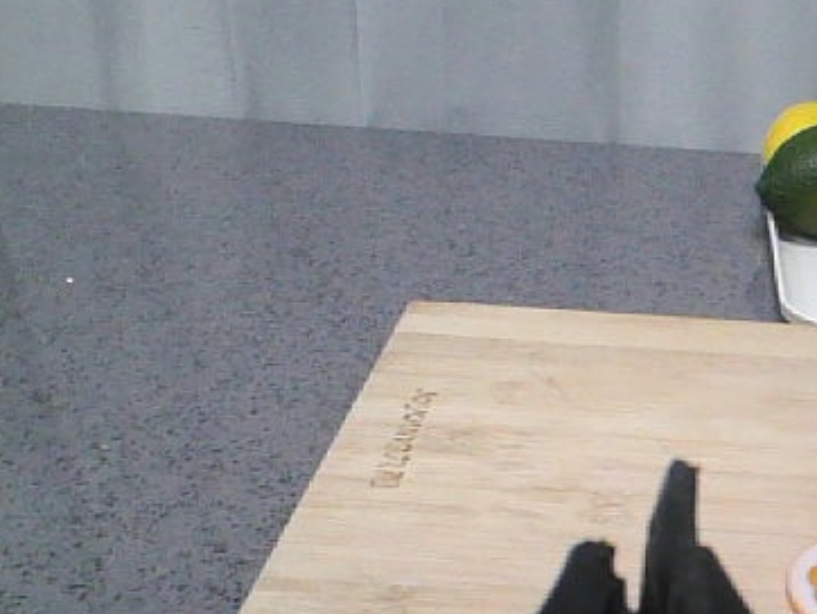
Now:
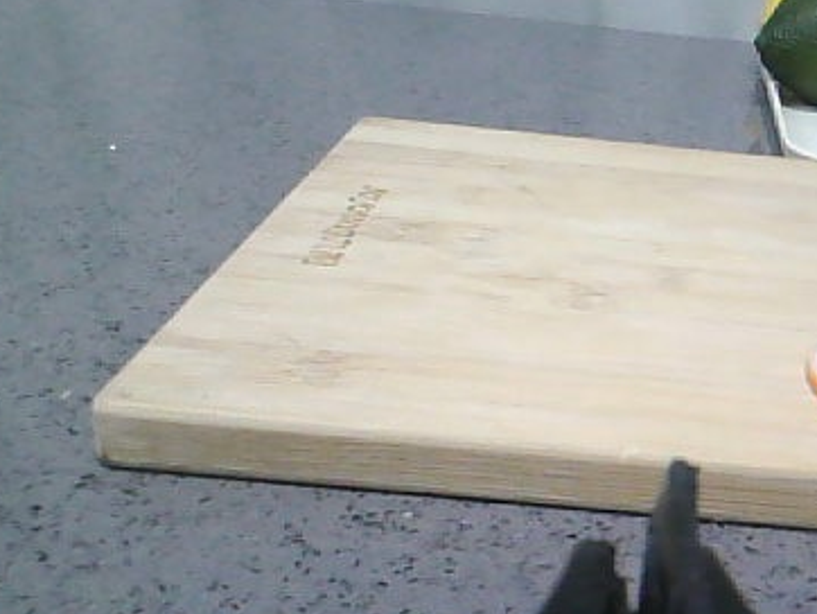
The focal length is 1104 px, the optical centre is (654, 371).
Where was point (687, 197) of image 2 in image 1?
[691, 381]
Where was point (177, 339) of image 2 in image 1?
[276, 582]
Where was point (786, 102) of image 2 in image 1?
[786, 239]
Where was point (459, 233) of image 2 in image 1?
[497, 440]
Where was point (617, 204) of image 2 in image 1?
[631, 394]
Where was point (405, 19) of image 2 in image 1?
[440, 150]
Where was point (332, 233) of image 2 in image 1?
[393, 449]
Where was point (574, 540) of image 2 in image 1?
out of view
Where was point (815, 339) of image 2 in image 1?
[795, 548]
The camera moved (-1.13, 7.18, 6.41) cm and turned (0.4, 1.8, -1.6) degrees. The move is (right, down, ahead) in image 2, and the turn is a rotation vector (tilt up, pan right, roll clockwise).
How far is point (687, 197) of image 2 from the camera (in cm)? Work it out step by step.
In image 1: (691, 381)
Lens distortion: small
With the camera's turn undone = (691, 381) rotated by (-0.4, -1.8, 1.6) degrees = (656, 389)
Parallax in y = 389 − 197 = 192 px
Pixels from centre = 389 − 371 = 18 px
Depth = (focal length × move down − pixels from centre × move ahead) ÷ parallax = (1104 × 7.18 − 18 × 6.41) ÷ 192 = (7926.72 − 115.38) ÷ 192 = 7811.34 ÷ 192 = 40.7 cm
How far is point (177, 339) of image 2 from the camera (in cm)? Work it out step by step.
In image 1: (276, 582)
Lens distortion: small
With the camera's turn undone = (276, 582) rotated by (-0.4, -1.8, 1.6) degrees = (230, 581)
Parallax in y = 581 − 339 = 242 px
Pixels from centre = 581 − 371 = 210 px
Depth = (focal length × move down − pixels from centre × move ahead) ÷ parallax = (1104 × 7.18 − 210 × 6.41) ÷ 242 = (7926.72 − 1346.1) ÷ 242 = 6580.62 ÷ 242 = 27.2 cm
